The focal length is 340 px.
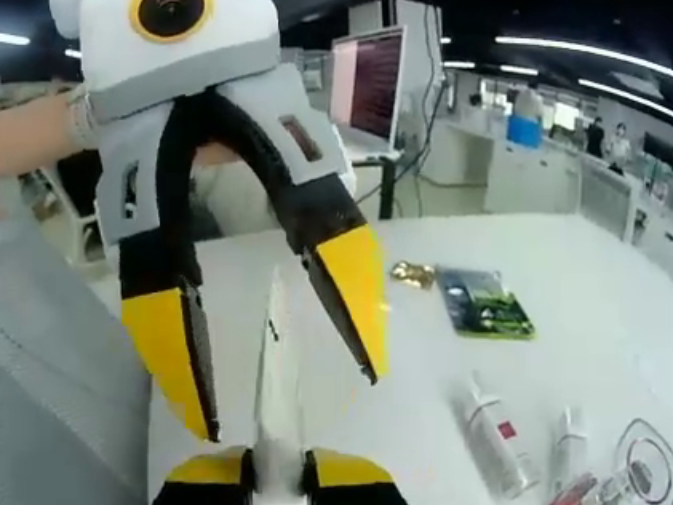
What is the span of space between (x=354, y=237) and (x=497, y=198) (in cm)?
297.1

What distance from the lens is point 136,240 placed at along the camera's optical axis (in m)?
0.096

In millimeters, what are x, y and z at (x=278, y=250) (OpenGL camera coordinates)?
(-90, 4, -532)

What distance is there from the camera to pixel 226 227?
1.868 metres

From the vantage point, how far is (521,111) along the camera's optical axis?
3.474 m

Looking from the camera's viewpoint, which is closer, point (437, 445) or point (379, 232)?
point (437, 445)

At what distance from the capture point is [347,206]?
11.3 centimetres

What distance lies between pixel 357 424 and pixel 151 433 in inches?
6.96

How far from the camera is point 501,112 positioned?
267.8 centimetres

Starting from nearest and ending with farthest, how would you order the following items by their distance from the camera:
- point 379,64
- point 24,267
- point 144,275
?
point 144,275, point 24,267, point 379,64

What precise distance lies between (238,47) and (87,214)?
1.500 metres

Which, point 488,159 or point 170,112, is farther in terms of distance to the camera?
point 488,159

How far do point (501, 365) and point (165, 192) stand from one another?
0.357 meters

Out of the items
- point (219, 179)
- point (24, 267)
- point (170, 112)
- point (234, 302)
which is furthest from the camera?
point (219, 179)

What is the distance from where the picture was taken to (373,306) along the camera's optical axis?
0.343 ft

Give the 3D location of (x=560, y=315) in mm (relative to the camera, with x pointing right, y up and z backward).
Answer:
(334, -77, -417)

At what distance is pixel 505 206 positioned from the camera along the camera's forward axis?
259.9 cm

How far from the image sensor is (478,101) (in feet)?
14.402

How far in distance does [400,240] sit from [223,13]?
1.710 ft

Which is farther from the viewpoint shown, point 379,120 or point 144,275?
point 379,120

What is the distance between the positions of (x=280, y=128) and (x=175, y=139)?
1.67 inches

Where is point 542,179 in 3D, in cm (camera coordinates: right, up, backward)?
(153.7, 58.3, -215.0)

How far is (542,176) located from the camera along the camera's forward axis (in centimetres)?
214.5
